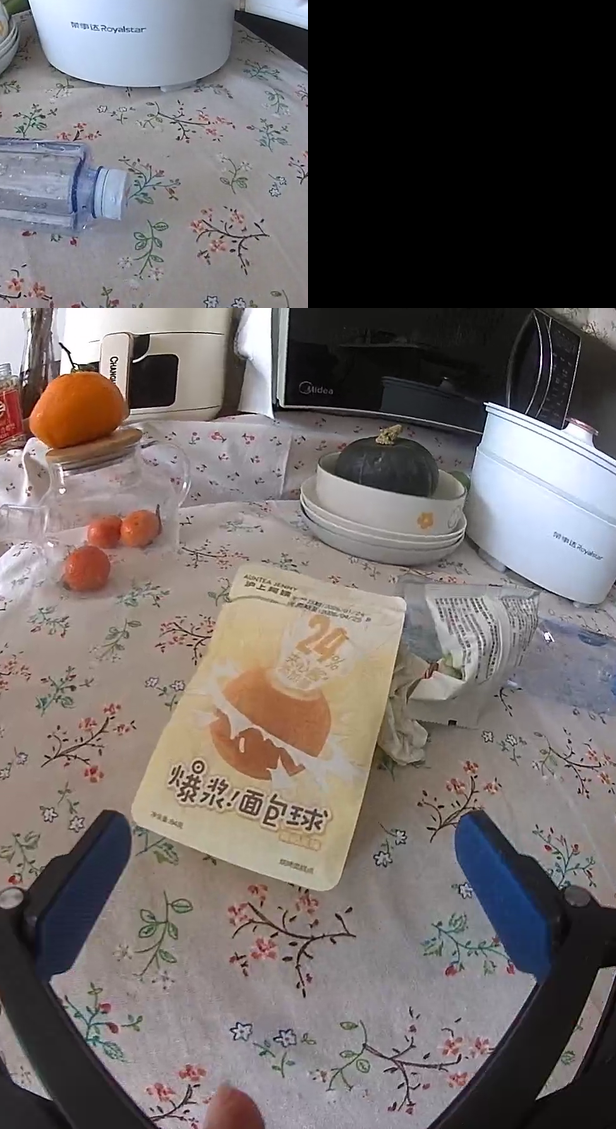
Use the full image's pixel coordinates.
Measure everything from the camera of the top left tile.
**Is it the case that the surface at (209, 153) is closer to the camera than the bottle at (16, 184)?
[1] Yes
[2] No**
[2]

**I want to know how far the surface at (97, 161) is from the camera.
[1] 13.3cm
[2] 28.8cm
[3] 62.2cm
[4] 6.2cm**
[2]

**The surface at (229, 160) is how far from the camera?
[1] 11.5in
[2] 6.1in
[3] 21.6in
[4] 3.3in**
[1]

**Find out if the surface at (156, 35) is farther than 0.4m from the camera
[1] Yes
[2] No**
[2]

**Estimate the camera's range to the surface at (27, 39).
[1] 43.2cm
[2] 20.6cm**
[1]

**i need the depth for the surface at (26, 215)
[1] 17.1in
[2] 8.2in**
[2]

